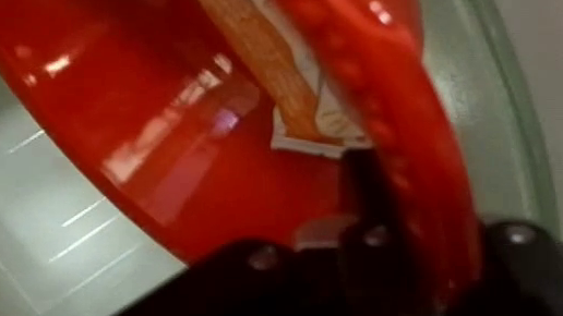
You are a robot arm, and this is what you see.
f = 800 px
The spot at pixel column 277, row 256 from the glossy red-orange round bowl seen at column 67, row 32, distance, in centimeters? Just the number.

12.0

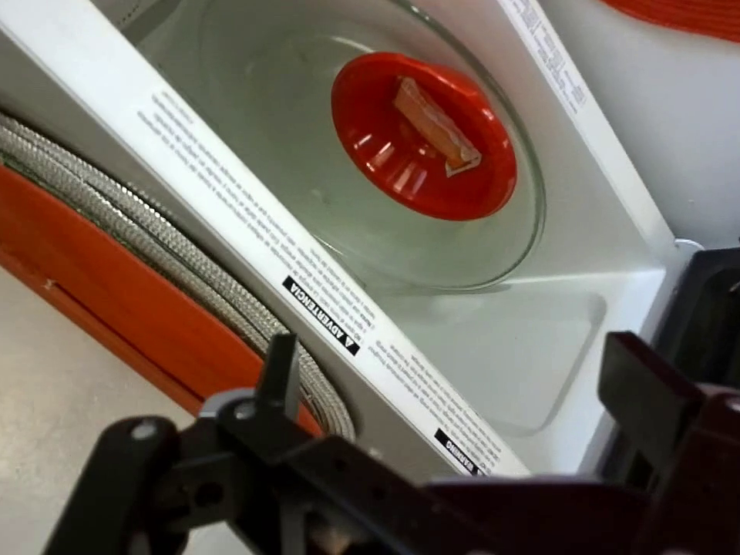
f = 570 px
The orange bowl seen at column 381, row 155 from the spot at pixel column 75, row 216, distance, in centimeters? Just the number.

24.3

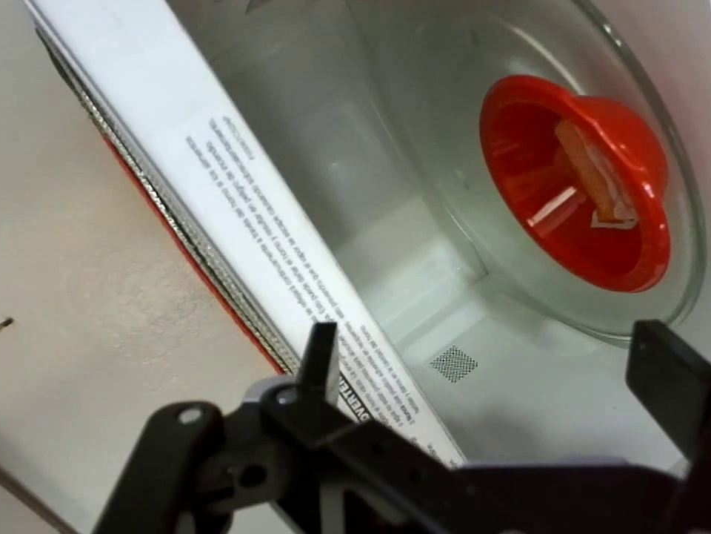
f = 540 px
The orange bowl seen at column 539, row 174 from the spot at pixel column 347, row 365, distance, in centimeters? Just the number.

21.6

